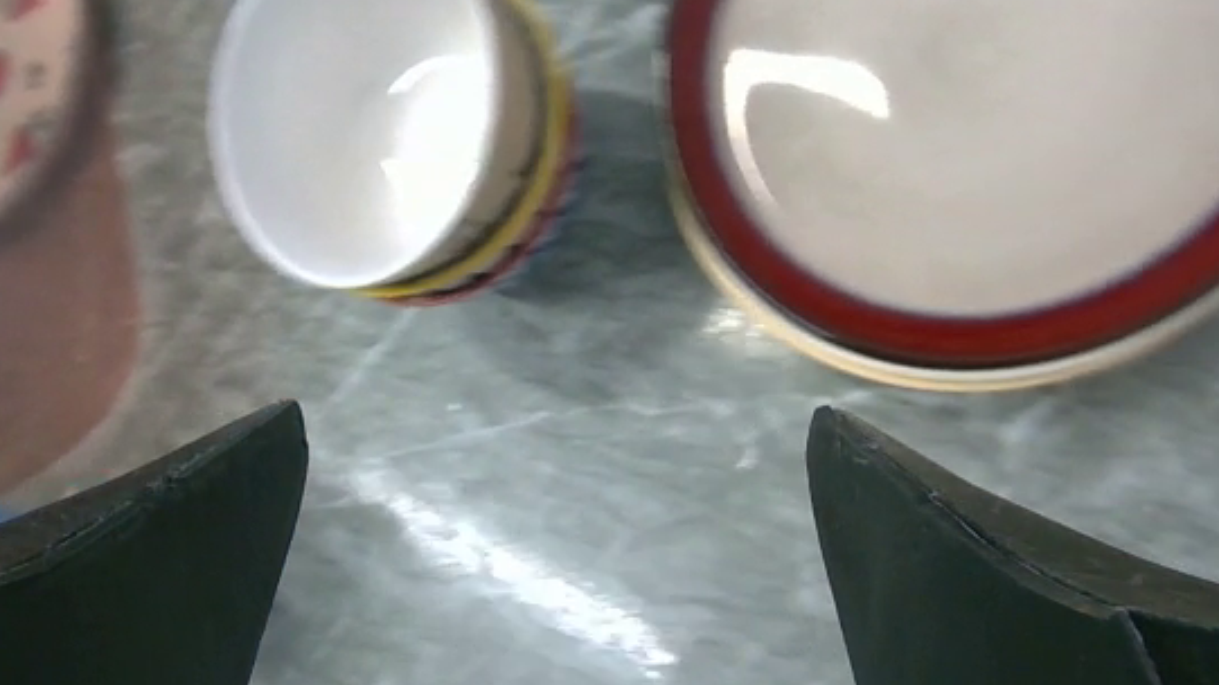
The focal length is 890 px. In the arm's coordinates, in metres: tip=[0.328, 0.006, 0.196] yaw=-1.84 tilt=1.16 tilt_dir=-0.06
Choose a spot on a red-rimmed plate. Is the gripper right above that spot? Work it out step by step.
Red-rimmed plate: pixel (979, 21)
Going straight down, the gripper lands at: (800, 484)
Offset right in the picture ≈ 0.074 m
Offset up in the picture ≈ 0.139 m
Picture right, in the arm's axes = (cos(yaw), sin(yaw)) = (cos(-1.84), sin(-1.84)) = (-0.266, -0.964)
Picture up, in the arm's axes = (-sin(yaw), cos(yaw)) = (0.964, -0.266)
Move = offset right × picture right + offset up × picture up = 0.074 × (-0.266, -0.964) + 0.139 × (0.964, -0.266) = (0.114, -0.108) m
New position = tip + move = (0.328, 0.006) + (0.114, -0.108) = (0.442, -0.102) m
Distance to move = √(0.114² + (-0.108)²) = 0.157 m
Lined up (within 0.02 m)? 0.157 ≥ 0.02, so no
